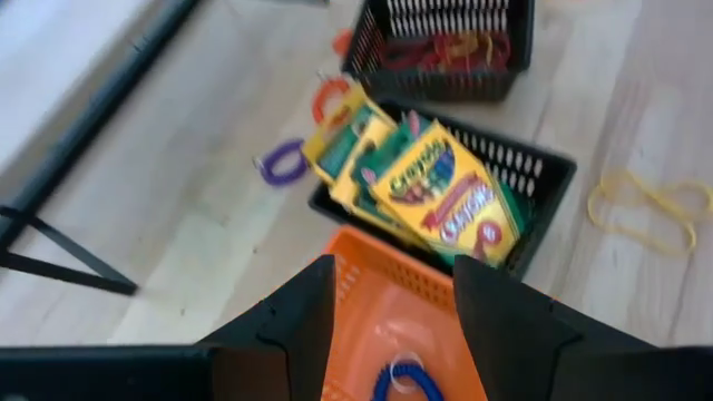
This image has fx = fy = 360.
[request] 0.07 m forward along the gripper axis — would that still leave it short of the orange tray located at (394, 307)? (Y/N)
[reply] Y
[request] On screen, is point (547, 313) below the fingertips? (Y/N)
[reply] Y
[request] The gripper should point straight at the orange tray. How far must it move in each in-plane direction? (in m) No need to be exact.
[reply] right 0.02 m, then down 0.11 m
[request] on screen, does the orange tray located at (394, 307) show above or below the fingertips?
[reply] below
